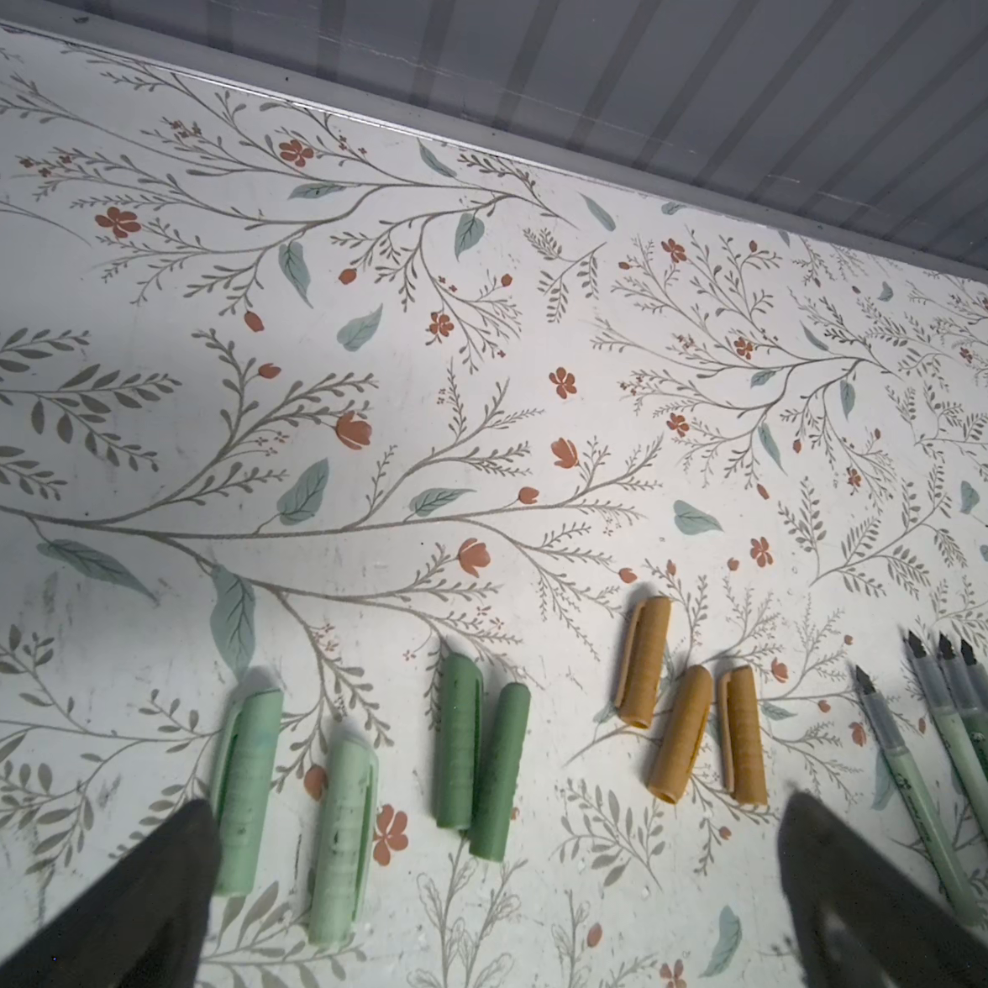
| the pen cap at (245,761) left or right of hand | Left |
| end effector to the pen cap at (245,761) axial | 6.7 cm |
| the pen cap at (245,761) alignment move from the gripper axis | Left: 8.1 cm and down: 6.6 cm |
